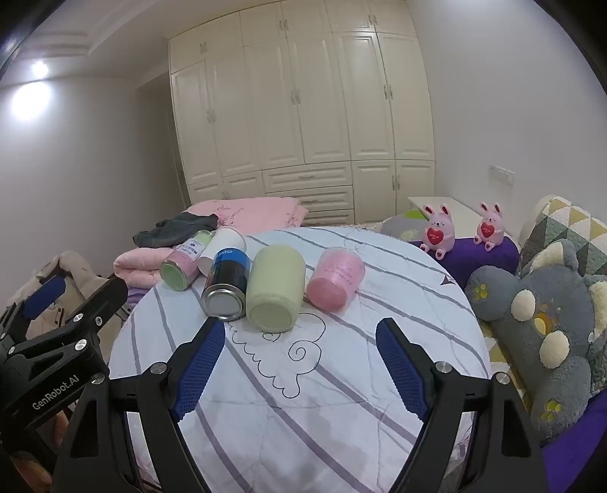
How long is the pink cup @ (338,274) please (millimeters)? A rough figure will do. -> about 86 millimetres
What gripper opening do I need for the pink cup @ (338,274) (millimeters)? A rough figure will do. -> about 58 millimetres
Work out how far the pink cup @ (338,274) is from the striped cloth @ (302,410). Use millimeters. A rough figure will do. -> about 162 millimetres
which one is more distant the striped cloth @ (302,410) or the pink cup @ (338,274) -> the pink cup
